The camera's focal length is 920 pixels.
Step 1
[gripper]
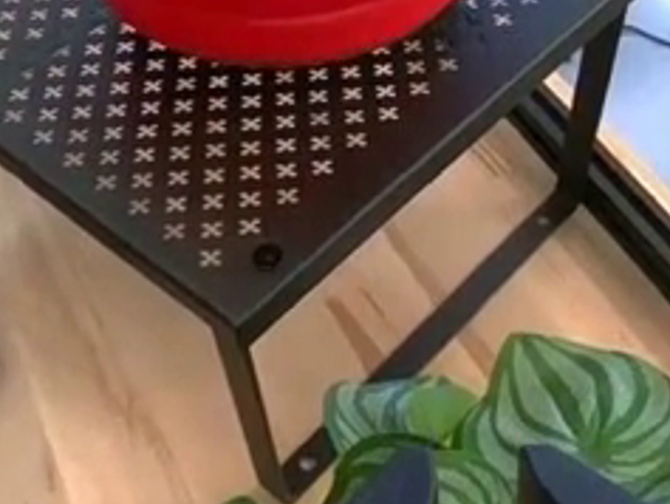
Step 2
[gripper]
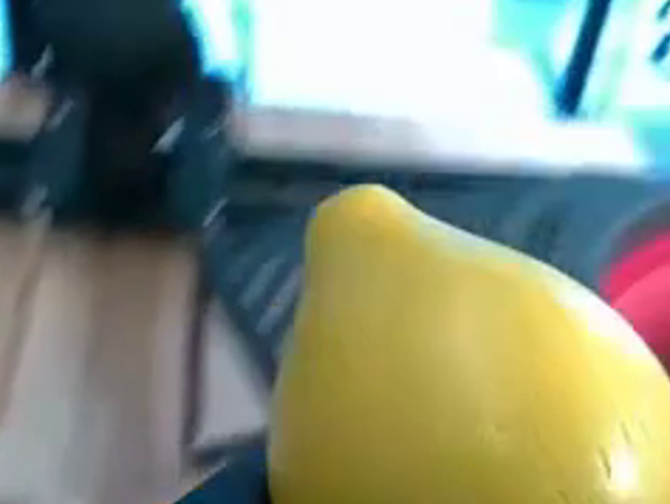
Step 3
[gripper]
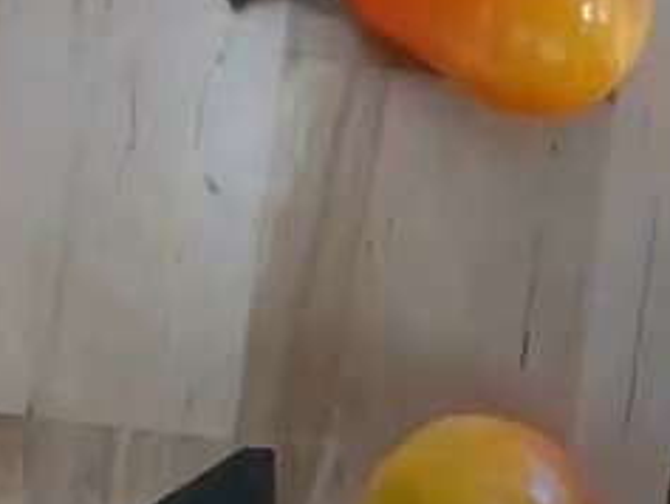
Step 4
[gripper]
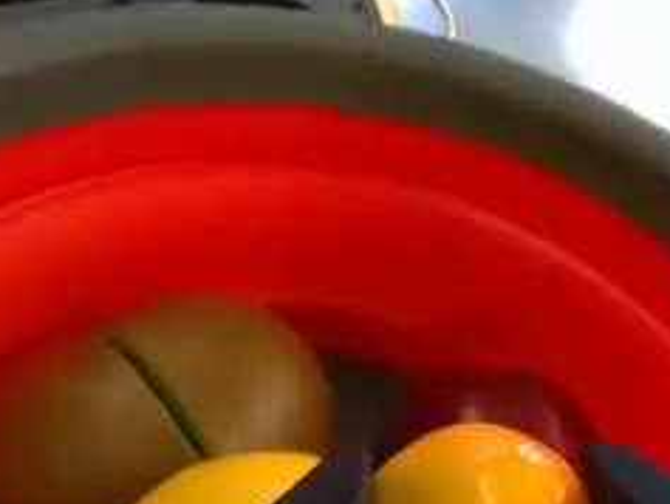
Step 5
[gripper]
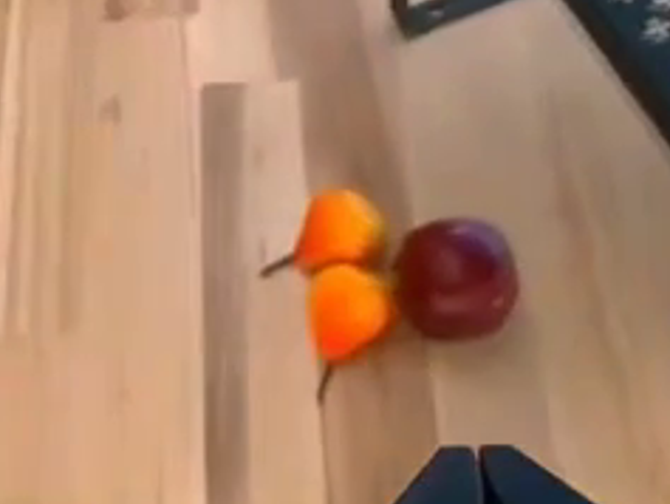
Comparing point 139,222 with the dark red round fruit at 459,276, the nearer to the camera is the dark red round fruit at 459,276.
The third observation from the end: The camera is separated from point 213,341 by 12 cm.
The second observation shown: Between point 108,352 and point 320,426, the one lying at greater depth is point 108,352.
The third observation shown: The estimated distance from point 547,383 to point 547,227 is 2 cm.
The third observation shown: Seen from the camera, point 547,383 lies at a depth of 12 cm.
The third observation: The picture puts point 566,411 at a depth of 12 cm.
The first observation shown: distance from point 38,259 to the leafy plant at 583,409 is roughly 31 cm
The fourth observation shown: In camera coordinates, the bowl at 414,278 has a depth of 20 cm.
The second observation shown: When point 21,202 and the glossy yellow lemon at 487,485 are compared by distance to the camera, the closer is the glossy yellow lemon at 487,485.
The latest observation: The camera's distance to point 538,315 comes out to 36 cm.
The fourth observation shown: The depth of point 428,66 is 18 cm.
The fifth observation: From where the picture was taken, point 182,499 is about 34 cm away.
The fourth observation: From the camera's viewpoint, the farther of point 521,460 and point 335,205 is point 335,205.
